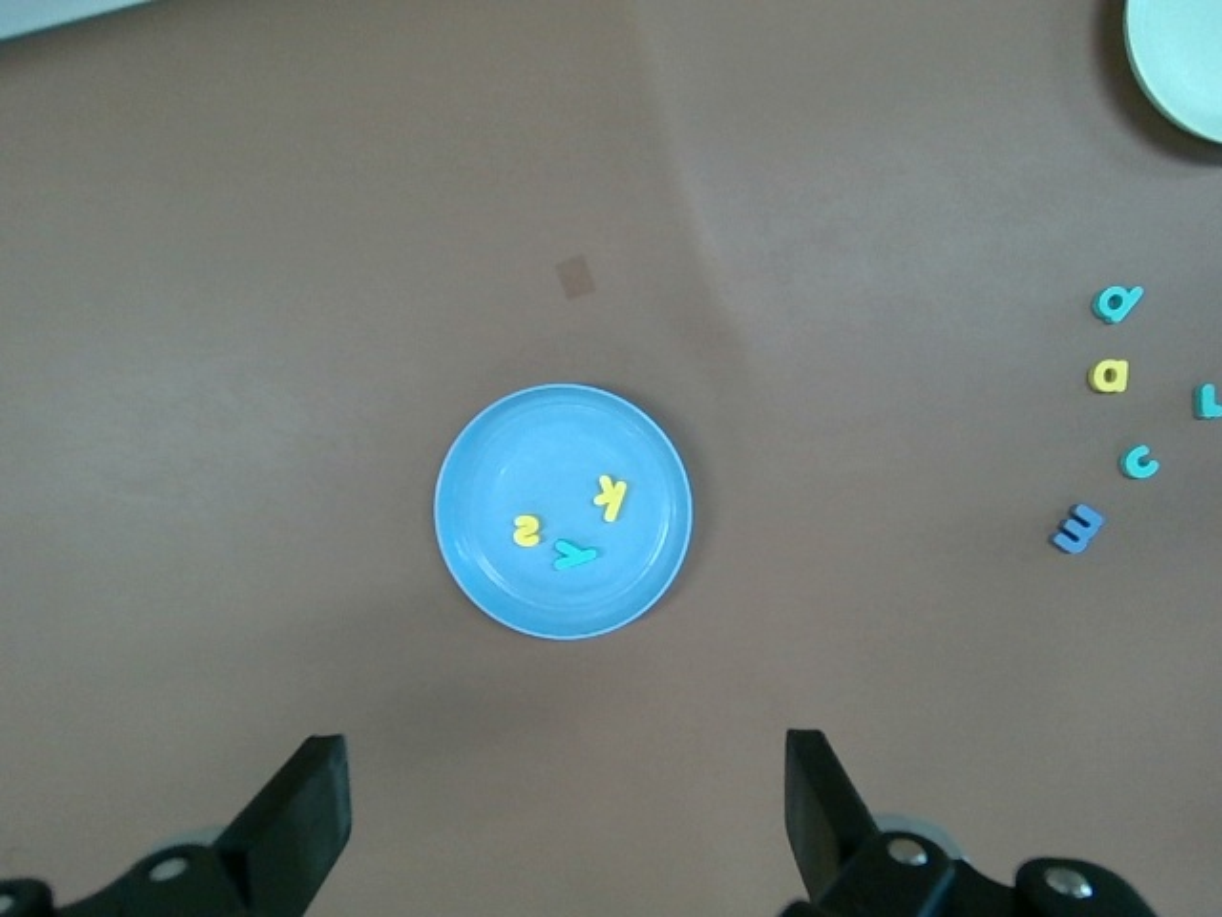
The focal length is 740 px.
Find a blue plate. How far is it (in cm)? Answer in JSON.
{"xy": [562, 507], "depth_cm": 58.5}
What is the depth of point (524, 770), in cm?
61.0
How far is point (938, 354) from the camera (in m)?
0.572
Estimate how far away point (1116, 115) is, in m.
0.553
